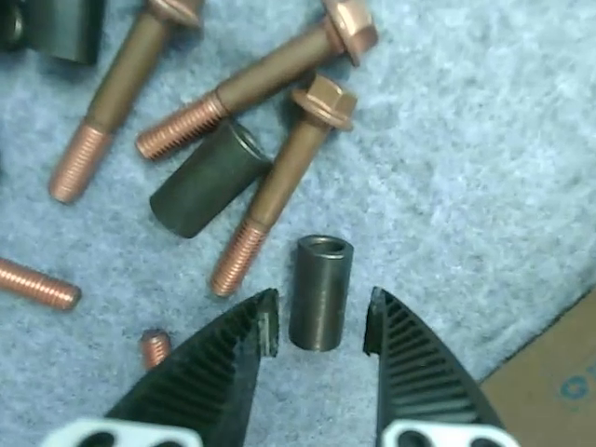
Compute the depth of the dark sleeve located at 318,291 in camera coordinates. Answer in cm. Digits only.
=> 13
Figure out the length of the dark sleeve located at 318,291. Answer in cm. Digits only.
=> 4
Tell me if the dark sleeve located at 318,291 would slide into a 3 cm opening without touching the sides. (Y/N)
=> Y
